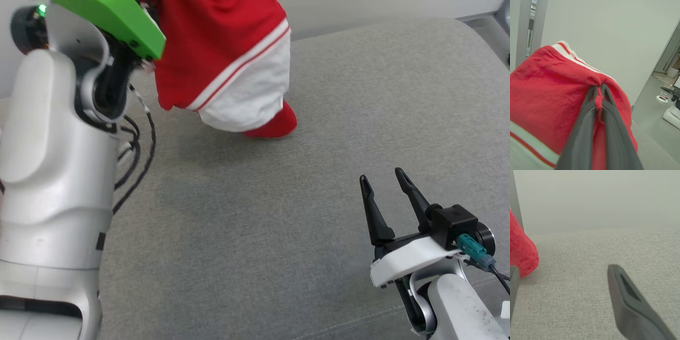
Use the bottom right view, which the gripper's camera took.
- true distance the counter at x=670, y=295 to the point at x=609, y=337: 10 centimetres
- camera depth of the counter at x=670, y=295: 29 centimetres
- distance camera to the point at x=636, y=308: 9 centimetres
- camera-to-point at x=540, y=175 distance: 67 centimetres
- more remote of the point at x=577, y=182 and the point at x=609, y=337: the point at x=577, y=182
